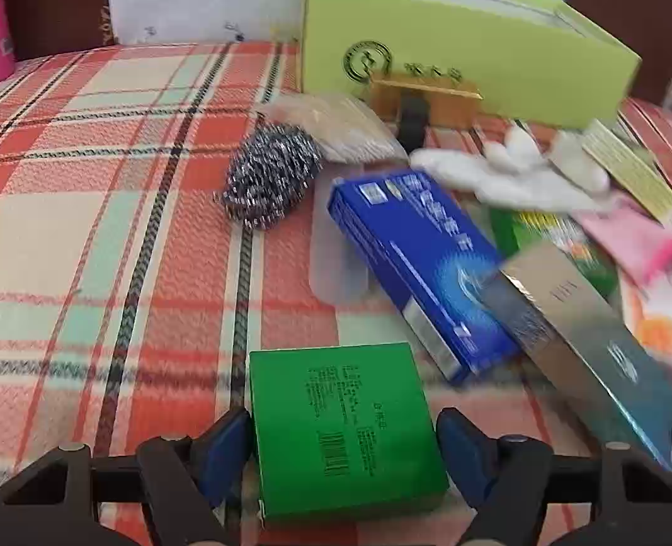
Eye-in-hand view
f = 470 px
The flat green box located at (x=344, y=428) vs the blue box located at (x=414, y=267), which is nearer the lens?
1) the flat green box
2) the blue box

1)

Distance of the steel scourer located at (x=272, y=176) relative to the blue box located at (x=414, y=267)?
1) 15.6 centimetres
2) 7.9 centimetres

2)

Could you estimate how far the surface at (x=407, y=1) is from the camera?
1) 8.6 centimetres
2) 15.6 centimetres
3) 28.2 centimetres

3)

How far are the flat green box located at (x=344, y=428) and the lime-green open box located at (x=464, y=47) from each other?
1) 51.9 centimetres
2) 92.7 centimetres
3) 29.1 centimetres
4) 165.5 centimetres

3)

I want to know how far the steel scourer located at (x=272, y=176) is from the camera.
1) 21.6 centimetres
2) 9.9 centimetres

1)

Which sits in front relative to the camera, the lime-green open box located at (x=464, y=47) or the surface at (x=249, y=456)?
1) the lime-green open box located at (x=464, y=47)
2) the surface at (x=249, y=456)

2)

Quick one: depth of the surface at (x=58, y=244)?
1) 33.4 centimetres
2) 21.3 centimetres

2)

